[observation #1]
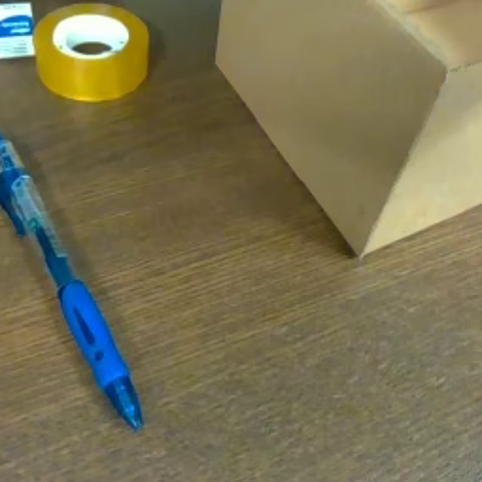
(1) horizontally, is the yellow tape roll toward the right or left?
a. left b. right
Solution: a. left
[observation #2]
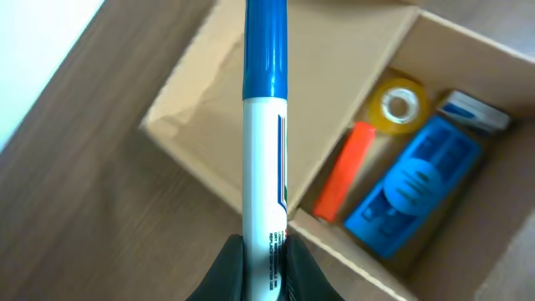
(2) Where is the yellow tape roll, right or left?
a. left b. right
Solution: b. right
